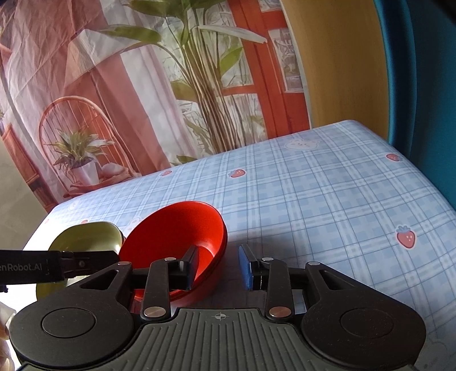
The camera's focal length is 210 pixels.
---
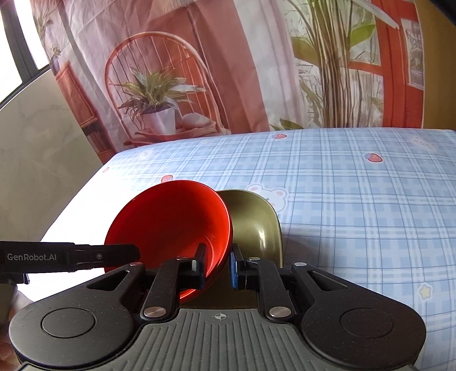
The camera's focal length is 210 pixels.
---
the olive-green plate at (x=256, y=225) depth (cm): 20.1
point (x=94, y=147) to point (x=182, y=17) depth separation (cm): 53.9
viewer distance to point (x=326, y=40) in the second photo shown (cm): 29.8
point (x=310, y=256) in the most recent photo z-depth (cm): 19.9
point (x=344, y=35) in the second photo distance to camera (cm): 27.1
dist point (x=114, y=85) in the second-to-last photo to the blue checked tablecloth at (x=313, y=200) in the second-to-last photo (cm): 54.4
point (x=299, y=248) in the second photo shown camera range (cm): 21.0
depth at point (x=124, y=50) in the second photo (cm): 47.4
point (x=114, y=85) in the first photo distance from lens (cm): 46.3
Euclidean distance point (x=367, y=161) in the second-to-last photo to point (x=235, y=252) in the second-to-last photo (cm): 25.0
